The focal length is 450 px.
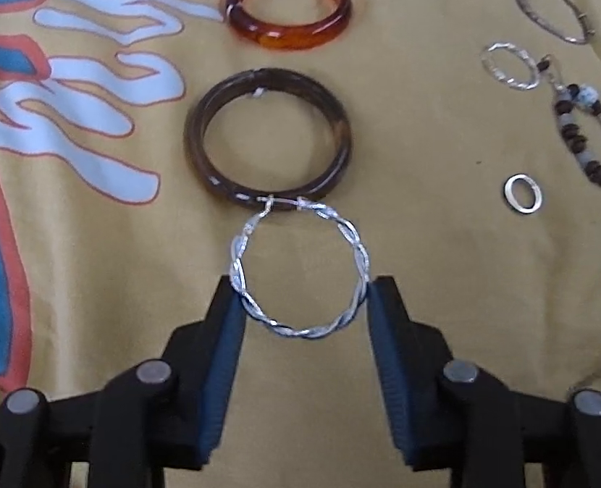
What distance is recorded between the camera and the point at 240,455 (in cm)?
15.0

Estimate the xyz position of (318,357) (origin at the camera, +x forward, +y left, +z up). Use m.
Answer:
(0.166, -0.007, -0.044)

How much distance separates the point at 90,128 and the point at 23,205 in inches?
1.91

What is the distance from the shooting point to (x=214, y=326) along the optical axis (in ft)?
0.331

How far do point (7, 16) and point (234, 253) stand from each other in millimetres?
218

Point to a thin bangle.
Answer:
(557, 14)

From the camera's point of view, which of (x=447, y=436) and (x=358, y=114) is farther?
(x=358, y=114)

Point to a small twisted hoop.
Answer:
[512,65]

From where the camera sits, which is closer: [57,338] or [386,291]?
[386,291]

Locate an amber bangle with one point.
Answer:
[288,18]

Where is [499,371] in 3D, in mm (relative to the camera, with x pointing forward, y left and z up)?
(171, -83, -57)

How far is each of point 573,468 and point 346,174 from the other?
0.520 feet

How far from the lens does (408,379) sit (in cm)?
8.3

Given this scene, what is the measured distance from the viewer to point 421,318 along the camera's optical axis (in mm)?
177

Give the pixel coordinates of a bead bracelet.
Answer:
(592, 148)

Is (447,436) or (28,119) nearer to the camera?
(447,436)

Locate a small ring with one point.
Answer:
(523,192)

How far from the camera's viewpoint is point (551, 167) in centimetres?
20.9

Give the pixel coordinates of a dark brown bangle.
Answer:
[269,136]

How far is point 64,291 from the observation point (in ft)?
0.525

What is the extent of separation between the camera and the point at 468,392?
2.98 inches

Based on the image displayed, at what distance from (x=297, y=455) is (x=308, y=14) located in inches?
9.00

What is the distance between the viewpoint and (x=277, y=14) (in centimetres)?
23.5
